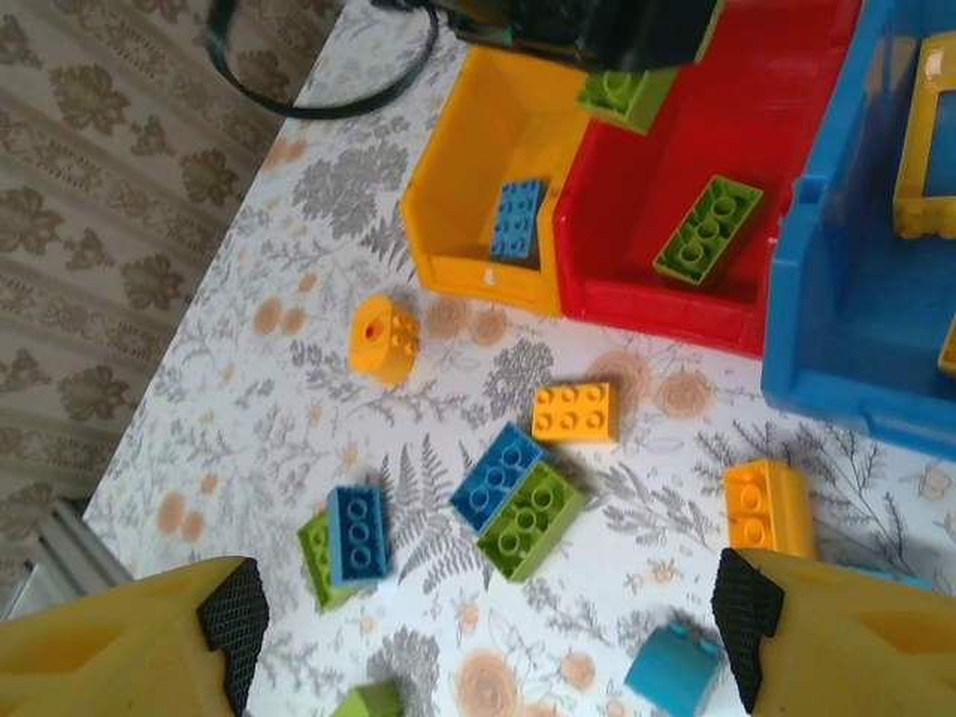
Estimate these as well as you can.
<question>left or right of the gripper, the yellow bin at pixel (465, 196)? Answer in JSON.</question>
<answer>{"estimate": "left"}</answer>
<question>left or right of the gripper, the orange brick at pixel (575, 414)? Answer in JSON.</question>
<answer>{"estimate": "right"}</answer>
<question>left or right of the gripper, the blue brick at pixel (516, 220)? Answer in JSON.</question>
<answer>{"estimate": "right"}</answer>
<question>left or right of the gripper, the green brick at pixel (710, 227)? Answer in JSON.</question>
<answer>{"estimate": "right"}</answer>
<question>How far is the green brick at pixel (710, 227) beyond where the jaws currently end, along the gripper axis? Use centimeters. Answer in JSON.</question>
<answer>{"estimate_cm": 26.5}</answer>
